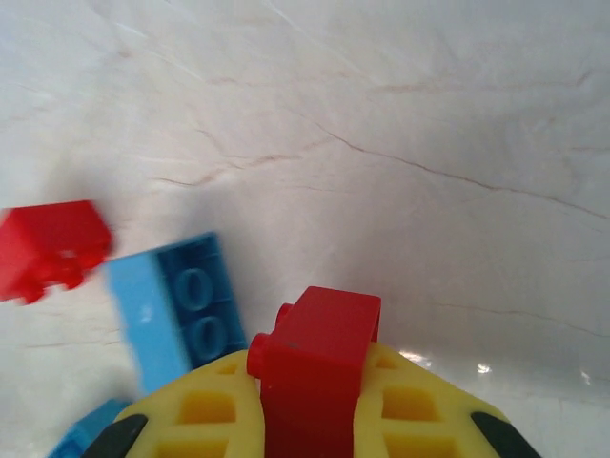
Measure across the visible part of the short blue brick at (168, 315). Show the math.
Real size ≈ 3.5 cm
Edge pixels: (125, 328), (233, 297)
Size in pixels = √((233 - 125)² + (328 - 297)²) = 112 px
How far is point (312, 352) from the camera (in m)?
0.066
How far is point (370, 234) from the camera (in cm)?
10.9
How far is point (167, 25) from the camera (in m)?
0.122
